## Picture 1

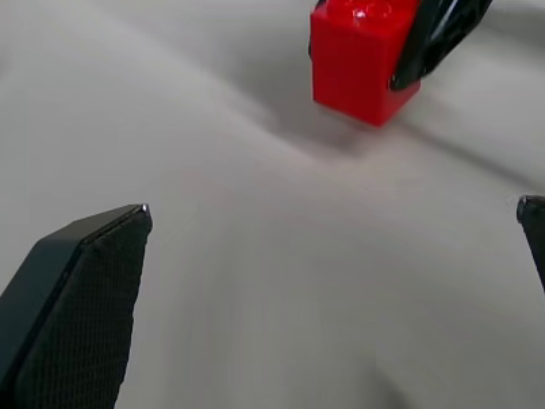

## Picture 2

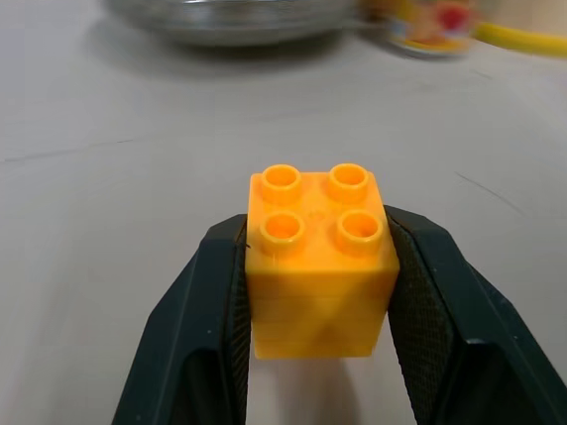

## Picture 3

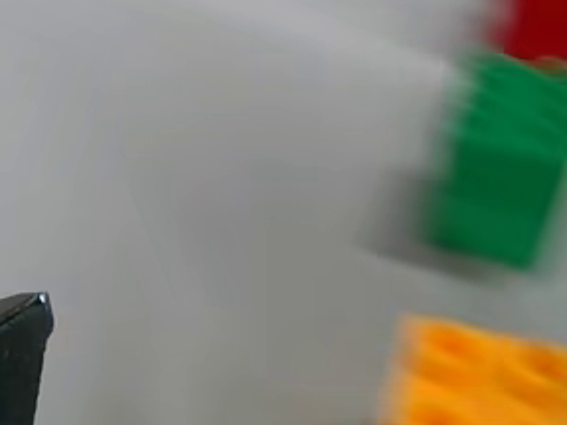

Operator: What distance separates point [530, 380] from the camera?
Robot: About 12.6 cm.
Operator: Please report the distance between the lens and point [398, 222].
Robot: Maybe 19.6 cm.
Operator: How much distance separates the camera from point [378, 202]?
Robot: 20.0 cm or so.
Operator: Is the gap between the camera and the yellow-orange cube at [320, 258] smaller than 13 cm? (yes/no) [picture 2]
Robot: Yes.
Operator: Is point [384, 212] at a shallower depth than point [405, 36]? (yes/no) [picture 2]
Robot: Yes.
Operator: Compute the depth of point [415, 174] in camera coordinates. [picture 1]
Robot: I'd say 19.4 cm.
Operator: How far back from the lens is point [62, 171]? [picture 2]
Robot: About 18.5 cm.
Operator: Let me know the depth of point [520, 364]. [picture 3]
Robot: Roughly 12.8 cm from the viewpoint.
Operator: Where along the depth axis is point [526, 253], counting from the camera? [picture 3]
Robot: Roughly 18.5 cm from the viewpoint.
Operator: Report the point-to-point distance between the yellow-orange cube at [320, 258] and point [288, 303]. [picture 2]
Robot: The distance is about 1.5 cm.
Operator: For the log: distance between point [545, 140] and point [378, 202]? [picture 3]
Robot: Around 4.5 cm.
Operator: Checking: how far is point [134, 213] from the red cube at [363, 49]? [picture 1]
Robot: Close to 10.8 cm.
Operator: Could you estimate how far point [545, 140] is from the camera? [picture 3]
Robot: Estimated at 17.1 cm.
